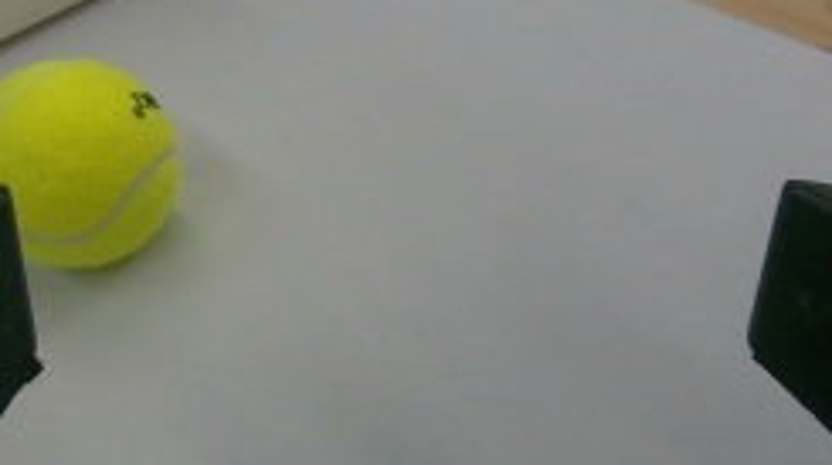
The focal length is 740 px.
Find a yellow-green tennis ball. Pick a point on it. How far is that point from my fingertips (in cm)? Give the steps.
Where the fingertips would meet: pixel (396, 266), depth ≈ 11.2 cm
Yellow-green tennis ball: pixel (73, 130), depth ≈ 21.0 cm
Forward = object depth − fingertip depth = 21.0 − 11.2 = 9.8 cm
Right of the fingertips ≈ -8.4 cm
Down from the fingertips ≈ -3.3 cm
Straight-line distance = √(forward² + right² + down²) = √(9.8² + (-8.4)² + (-3.3)²) = 13.3 cm
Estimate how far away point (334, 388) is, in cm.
21.7
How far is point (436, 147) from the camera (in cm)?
29.2
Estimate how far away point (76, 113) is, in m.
0.212
